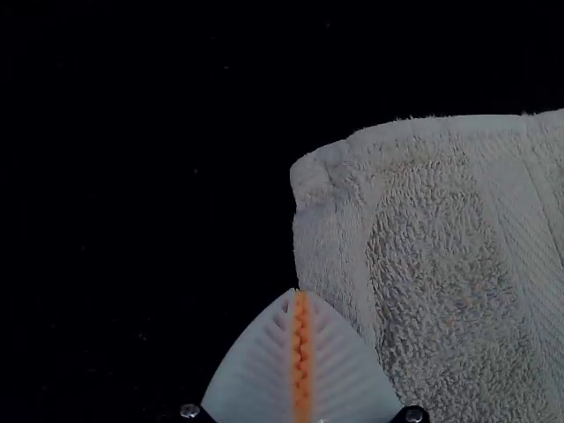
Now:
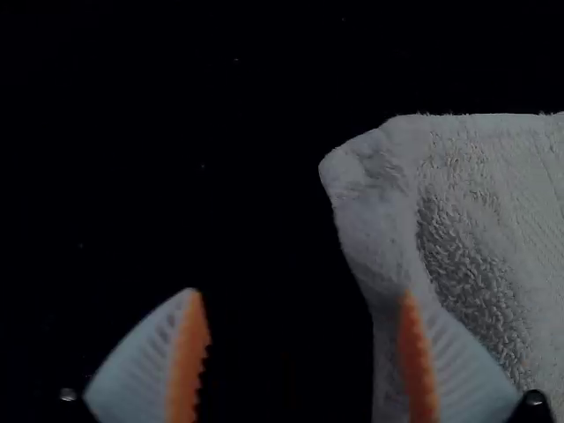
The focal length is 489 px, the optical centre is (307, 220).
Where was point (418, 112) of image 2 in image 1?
[395, 119]
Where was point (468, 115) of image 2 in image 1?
[448, 118]
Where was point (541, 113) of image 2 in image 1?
[524, 113]
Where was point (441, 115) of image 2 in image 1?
[421, 119]
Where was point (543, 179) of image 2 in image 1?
[524, 180]
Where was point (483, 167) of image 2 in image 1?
[464, 169]
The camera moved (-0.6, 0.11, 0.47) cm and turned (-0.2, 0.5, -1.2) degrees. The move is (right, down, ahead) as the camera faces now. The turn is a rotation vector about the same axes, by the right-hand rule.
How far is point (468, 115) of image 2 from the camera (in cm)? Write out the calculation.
Same point in image 1: (448, 118)
Lens distortion: too large to triangulate
Depth ≈ 14.3 cm
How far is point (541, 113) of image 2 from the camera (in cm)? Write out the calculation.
Same point in image 1: (524, 113)
Lens distortion: too large to triangulate
Depth ≈ 14.6 cm
